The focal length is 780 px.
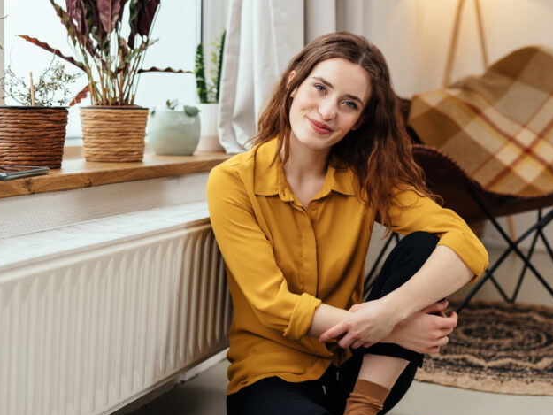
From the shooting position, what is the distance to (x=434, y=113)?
296 centimetres

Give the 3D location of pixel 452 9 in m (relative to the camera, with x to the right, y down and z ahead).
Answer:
(0.92, -1.03, 4.14)

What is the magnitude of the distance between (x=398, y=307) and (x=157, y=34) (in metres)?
1.34

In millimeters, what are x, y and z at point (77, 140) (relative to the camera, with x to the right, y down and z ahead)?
(-538, -182, 2099)

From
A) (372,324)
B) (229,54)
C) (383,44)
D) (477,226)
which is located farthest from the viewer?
(477,226)

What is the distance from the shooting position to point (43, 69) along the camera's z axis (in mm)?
1918

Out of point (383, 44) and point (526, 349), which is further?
point (383, 44)

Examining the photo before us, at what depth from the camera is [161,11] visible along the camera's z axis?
2.44 metres

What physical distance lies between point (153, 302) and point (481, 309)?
5.36 feet

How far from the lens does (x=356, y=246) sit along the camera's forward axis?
1654mm

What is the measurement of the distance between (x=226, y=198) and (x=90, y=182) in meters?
0.29

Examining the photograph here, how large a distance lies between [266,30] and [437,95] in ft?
3.26

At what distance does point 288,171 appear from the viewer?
165cm

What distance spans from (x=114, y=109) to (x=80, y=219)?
12.4 inches

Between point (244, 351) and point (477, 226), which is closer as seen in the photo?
point (244, 351)

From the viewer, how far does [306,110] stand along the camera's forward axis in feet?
5.12

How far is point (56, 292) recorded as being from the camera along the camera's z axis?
4.09ft

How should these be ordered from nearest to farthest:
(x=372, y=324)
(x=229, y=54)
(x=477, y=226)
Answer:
(x=372, y=324) < (x=229, y=54) < (x=477, y=226)

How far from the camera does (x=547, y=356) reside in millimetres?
2319

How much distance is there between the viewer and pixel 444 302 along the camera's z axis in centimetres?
160

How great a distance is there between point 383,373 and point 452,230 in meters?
0.32

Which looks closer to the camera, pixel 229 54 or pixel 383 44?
pixel 229 54

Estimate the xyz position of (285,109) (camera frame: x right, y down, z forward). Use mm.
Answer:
(18, -208, 1666)
